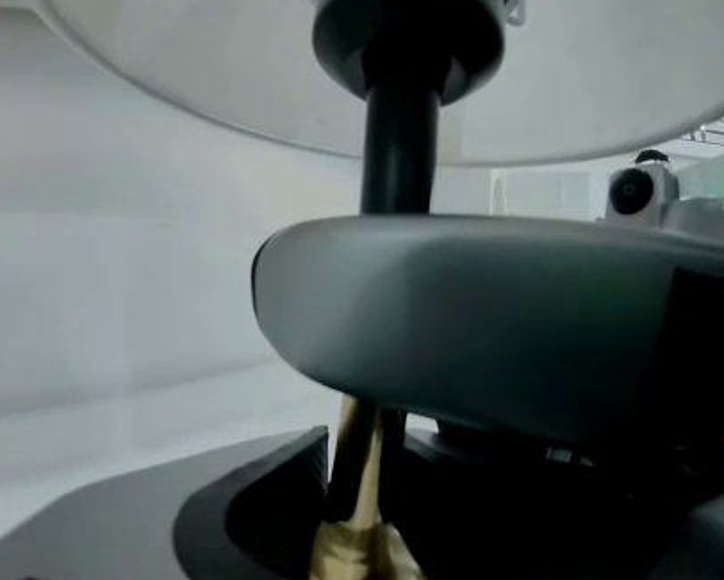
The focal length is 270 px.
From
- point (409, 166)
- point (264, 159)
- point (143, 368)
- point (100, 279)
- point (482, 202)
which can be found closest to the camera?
point (409, 166)

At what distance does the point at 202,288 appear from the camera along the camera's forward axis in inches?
12.40

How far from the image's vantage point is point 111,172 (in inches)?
8.14

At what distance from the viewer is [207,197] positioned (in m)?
0.303

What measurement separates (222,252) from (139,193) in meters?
0.125

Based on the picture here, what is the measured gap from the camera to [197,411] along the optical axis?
316 millimetres

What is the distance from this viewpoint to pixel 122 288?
0.237 metres

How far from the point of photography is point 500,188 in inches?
59.72

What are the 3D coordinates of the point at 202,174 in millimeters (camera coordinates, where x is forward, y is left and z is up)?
(291, 200, 147)

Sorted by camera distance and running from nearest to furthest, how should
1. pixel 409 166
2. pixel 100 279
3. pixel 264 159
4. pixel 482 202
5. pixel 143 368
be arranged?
pixel 409 166 → pixel 100 279 → pixel 143 368 → pixel 264 159 → pixel 482 202

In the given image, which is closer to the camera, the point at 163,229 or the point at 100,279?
the point at 100,279

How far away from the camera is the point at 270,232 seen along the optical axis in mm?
383

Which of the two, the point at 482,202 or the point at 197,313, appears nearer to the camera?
the point at 197,313

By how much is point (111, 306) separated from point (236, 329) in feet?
0.547

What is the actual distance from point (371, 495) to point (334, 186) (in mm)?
470

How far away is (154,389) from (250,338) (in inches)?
5.96

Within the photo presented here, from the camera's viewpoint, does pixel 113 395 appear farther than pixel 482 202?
No

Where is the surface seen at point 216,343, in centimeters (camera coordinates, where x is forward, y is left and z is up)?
(33.7, 20.0, -7.4)

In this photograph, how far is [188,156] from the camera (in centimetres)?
27.2

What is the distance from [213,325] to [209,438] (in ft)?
0.555

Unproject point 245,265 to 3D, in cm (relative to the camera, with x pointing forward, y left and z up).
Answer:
(35.9, 16.5, 3.6)

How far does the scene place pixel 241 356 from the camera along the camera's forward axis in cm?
36.8

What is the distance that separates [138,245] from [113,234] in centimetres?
3.1
